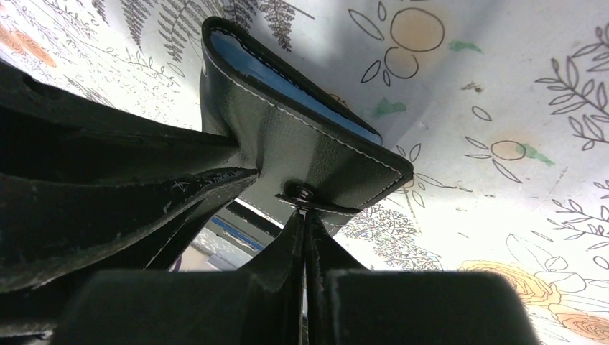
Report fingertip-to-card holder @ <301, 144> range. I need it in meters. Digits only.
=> 0.049
